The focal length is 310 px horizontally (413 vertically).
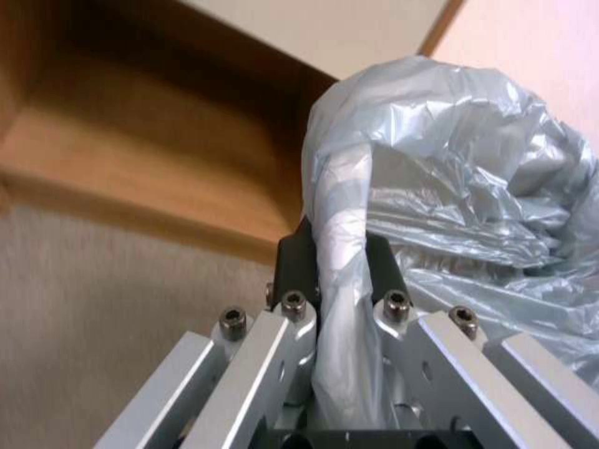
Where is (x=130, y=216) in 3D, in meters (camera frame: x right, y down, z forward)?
(-0.224, -0.007, 0.402)

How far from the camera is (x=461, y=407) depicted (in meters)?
0.069

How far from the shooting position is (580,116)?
79.4 centimetres

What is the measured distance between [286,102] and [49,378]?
486 mm

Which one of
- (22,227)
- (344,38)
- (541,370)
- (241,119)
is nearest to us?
(541,370)

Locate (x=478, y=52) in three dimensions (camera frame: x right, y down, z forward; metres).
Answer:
(0.397, -0.285, 0.667)

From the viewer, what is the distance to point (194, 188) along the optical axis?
1.385 feet

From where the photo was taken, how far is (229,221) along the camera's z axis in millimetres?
423

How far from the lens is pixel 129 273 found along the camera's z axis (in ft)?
1.314

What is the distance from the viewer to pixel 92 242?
0.396 metres

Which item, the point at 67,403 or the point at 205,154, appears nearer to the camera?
the point at 67,403

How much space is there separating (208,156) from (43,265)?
0.227 metres

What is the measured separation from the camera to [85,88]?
41.6 cm

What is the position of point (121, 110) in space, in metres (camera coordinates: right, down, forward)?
(-0.251, -0.120, 0.427)

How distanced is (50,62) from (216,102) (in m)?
0.224

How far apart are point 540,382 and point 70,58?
0.559m

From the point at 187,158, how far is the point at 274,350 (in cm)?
40.4

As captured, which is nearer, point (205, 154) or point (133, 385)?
point (133, 385)

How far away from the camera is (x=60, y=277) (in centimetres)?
36.3

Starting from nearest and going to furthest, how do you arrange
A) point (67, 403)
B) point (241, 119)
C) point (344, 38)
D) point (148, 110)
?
1. point (344, 38)
2. point (67, 403)
3. point (148, 110)
4. point (241, 119)

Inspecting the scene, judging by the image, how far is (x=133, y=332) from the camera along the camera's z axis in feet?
1.223

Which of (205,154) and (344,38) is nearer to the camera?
(344,38)

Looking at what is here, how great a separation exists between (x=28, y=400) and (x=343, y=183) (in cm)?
37.7
